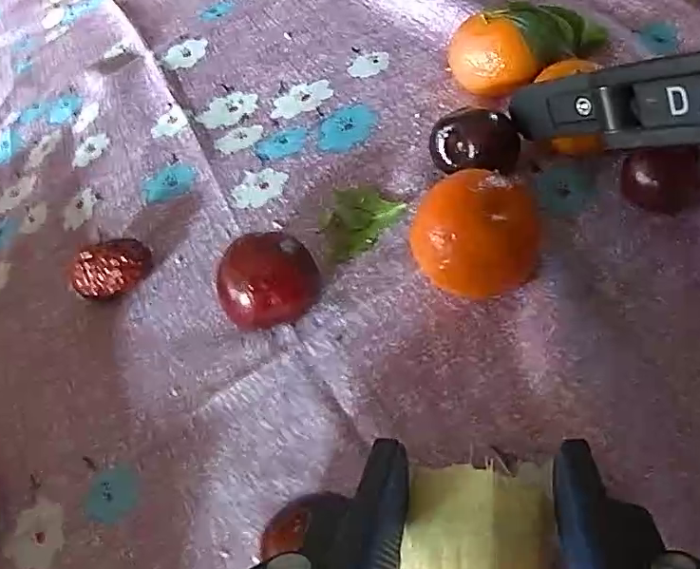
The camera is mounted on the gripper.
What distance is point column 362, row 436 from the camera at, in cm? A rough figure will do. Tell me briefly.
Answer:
From the viewpoint of this photo, point column 362, row 436 is 15cm away.
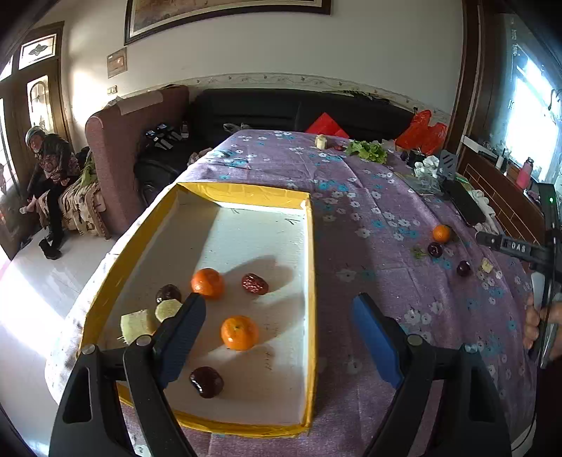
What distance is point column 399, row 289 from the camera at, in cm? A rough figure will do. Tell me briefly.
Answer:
From the viewpoint of this photo, point column 399, row 289 is 25cm away.
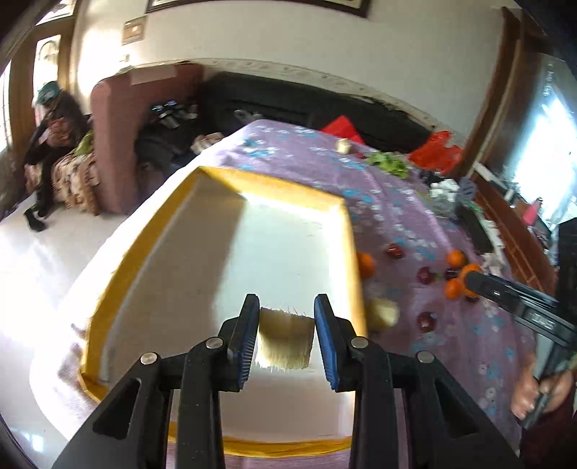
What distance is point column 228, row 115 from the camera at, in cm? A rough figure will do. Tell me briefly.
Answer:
From the viewpoint of this photo, point column 228, row 115 is 126cm away.
